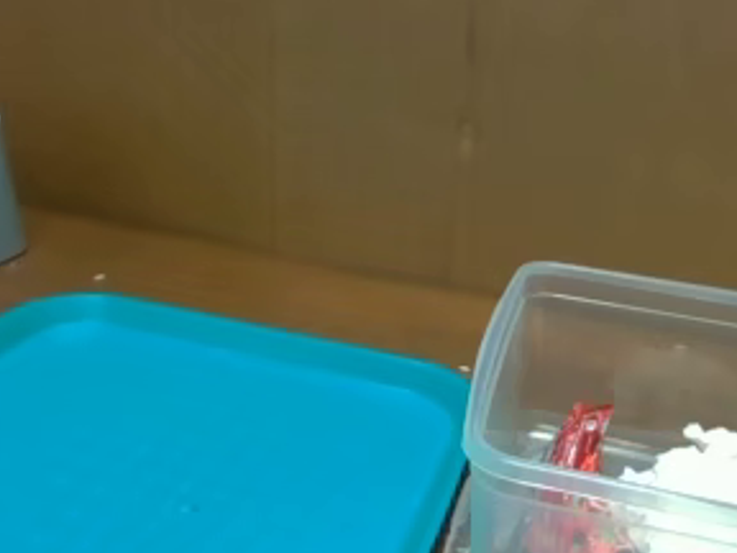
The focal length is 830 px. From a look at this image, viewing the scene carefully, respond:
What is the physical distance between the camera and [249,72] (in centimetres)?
64.5

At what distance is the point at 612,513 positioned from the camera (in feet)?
0.84

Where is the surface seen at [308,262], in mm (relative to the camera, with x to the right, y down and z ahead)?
(-47, -11, 683)

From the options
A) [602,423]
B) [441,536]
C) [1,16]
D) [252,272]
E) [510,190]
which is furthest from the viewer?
[1,16]

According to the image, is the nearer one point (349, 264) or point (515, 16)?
point (515, 16)

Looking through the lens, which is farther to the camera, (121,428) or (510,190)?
(510,190)

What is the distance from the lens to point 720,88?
529 millimetres

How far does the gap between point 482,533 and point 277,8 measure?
45.3 centimetres

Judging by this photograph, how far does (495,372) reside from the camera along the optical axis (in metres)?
0.32

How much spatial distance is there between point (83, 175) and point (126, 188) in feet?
0.14

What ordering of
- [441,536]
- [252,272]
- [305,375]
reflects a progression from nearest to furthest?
[441,536] → [305,375] → [252,272]

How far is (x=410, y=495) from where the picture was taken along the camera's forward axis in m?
0.40

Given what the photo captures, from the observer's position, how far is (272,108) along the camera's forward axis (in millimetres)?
648

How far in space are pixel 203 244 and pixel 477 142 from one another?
0.25 meters

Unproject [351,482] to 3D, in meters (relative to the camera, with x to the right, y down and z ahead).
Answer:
(-0.007, 0.102, 0.410)

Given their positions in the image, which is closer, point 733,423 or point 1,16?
point 733,423

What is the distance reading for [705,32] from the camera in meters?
0.52

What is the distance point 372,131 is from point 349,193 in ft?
0.17

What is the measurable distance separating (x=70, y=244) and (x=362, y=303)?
0.25 m

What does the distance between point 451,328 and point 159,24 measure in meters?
0.32

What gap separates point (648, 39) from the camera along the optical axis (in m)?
0.54

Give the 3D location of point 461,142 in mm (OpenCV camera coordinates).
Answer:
(69, -97, 605)

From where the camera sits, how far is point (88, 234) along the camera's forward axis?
2.328ft
